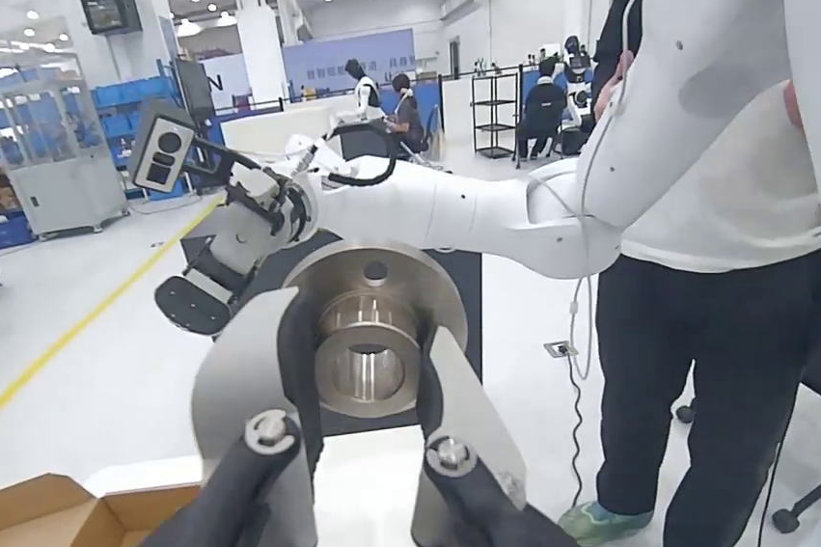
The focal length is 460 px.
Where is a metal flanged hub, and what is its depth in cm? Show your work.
Position in the image: (373, 301)
Endpoints: (357, 244), (409, 407)
Size in pixels = √((409 − 357)² + (407 − 244)²) = 171 px
True size ≈ 5.0 cm
Depth = focal length × true size ÷ size in pixels = 460 × 5.0 ÷ 171 = 13.5 cm
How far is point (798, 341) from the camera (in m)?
0.746
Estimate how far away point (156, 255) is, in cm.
434.5
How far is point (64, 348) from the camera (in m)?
2.851
